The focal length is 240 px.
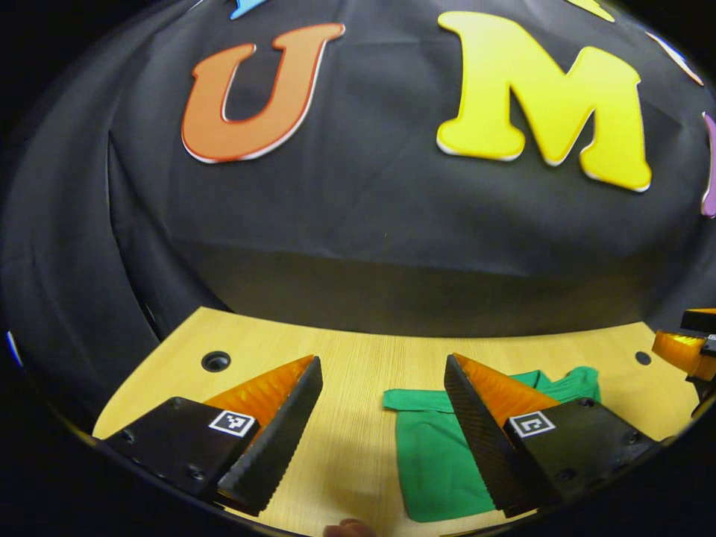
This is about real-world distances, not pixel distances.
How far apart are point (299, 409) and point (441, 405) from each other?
301mm

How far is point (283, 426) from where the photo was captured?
86mm

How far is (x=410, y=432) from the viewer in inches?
10.85

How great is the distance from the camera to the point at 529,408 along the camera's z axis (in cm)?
7.5

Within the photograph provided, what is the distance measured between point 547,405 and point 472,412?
4.2 centimetres

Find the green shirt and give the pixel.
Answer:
[438,455]

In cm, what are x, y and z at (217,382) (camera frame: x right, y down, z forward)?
(-28.9, 25.0, 36.2)

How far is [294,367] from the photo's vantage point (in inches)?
5.78

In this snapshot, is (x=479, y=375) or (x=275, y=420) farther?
(x=479, y=375)

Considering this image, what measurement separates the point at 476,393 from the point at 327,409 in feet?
1.02

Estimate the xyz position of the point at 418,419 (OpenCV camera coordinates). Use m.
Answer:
(0.085, 0.267, 0.293)

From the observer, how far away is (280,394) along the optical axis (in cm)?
11.0

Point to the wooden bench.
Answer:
(357, 374)

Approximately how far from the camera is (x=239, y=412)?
0.281 ft

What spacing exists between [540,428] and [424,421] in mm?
308

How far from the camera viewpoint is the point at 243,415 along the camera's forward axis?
0.263 feet

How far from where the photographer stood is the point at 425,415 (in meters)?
0.30
